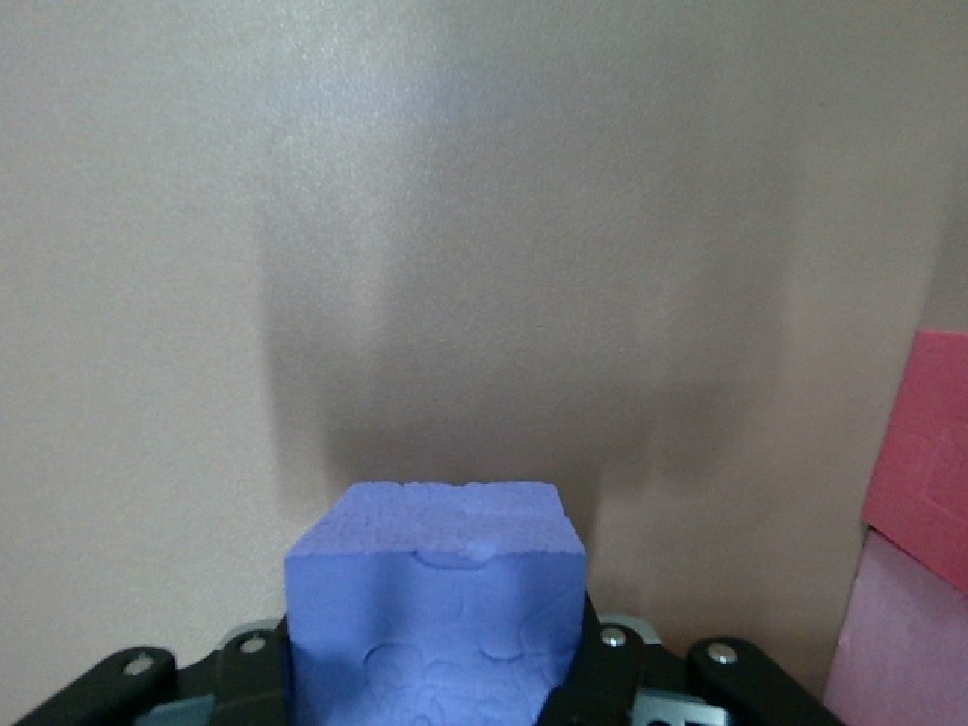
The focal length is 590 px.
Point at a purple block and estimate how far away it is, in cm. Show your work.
Pixel: (434, 596)
Edge pixels: (288, 604), (583, 604)
Span in pixels = 583 - 288 = 295 px
Real span ≈ 5.4 cm
Distance from the camera = focal length · real span / span in pixels = 590 · 5.4 / 295 = 10.8 cm
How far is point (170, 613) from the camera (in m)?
0.167
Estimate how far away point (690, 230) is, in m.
0.161
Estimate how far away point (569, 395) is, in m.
0.166
